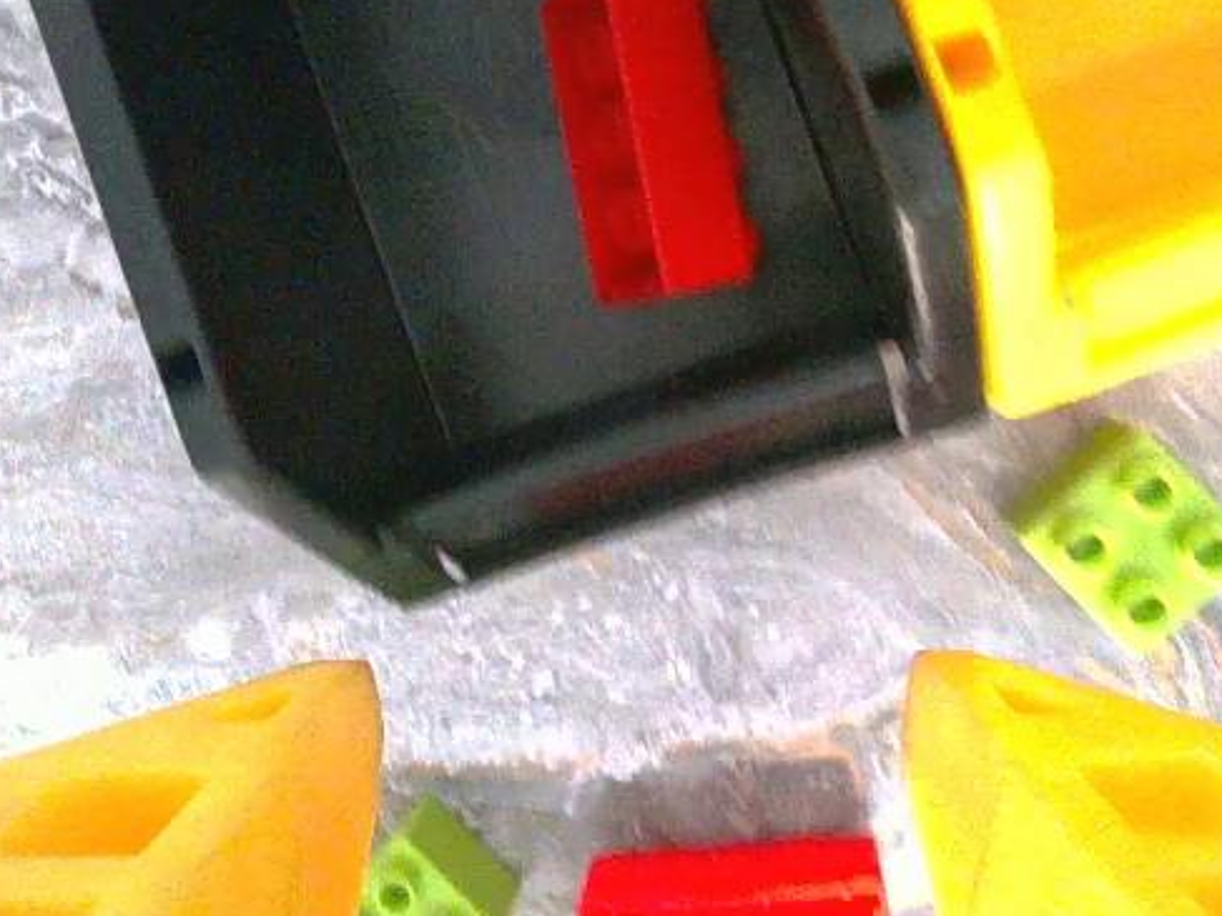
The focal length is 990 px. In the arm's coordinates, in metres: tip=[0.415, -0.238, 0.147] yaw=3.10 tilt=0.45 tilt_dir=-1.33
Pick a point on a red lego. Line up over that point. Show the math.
Red lego: pixel (638, 76)
Going straight down, the gripper lands at: (706, 518)
Error right in the picture ≈ -0.011 m
Error up in the picture ≈ 0.083 m
Picture right, in the arm's axes = (cos(yaw), sin(yaw)) = (cos(3.10), sin(3.10)) = (-0.999, 0.042)
Picture up, in the arm's axes = (-sin(yaw), cos(yaw)) = (-0.042, -0.999)
Move = error right × picture right + error up × picture up = -0.011 × (-0.999, 0.042) + 0.083 × (-0.042, -0.999) = (0.008, -0.083) m
Goal = tip + move = (0.415, -0.238) + (0.008, -0.083) = (0.423, -0.321) m
Distance to move = √(0.008² + (-0.083)²) = 0.083 m
Lined up already (within 0.02 m)? 0.083 ≥ 0.02, so no
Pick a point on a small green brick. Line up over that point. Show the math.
Small green brick: pixel (1127, 533)
Going straight down, the gripper lands at: (706, 518)
Error right in the picture ≈ 0.079 m
Error up in the picture ≈ -0.004 m
Picture right, in the arm's axes = (cos(yaw), sin(yaw)) = (cos(3.10), sin(3.10)) = (-0.999, 0.042)
Picture up, in the arm's axes = (-sin(yaw), cos(yaw)) = (-0.042, -0.999)
Move = error right × picture right + error up × picture up = 0.079 × (-0.999, 0.042) + (-0.004) × (-0.042, -0.999) = (-0.079, 0.007) m
Goal = tip + move = (0.415, -0.238) + (-0.079, 0.007) = (0.336, -0.231) m
Distance to move = √((-0.079)² + 0.007²) = 0.079 m
Lined up already (within 0.02 m)? 0.079 ≥ 0.02, so no
